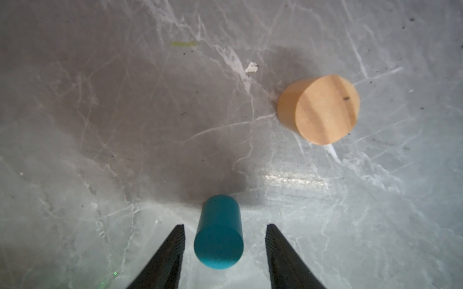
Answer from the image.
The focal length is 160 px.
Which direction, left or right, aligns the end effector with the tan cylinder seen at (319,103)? right
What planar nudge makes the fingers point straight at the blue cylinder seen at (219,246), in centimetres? left 0.3, down 0.7
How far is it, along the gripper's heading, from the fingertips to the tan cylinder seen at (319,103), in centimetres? 1.3
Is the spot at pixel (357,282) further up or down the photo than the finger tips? down
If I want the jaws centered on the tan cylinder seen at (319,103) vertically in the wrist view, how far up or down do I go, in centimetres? up 6.9
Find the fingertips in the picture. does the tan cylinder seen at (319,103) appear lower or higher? higher
